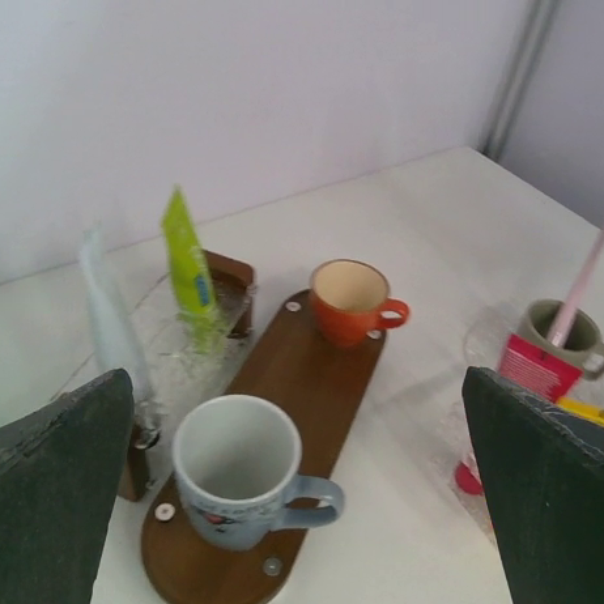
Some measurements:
Question: How far does the brown-grey mug @ (585, 345) lie from the point of view of this shot? (in cm)
Answer: 49.6 centimetres

Question: How far forward of the tool tip is the grey-blue ceramic mug @ (238, 441), along the tool axis? (in cm)
Answer: 7.3 centimetres

Question: What's the forward offset of the long brown wooden tray @ (215, 582) from the fingertips along the tool axis? (in cm)
Answer: 1.0 centimetres

Question: Please estimate the fingertips' distance from the glossy orange cup @ (353, 307). (in cm)
Answer: 32.2 centimetres

Question: can u tell if the long brown wooden tray @ (215, 582) is left or right of gripper
Answer: left

Question: Is the brown-grey mug @ (585, 345) positioned to the left or right of the gripper in this frame?
Answer: right

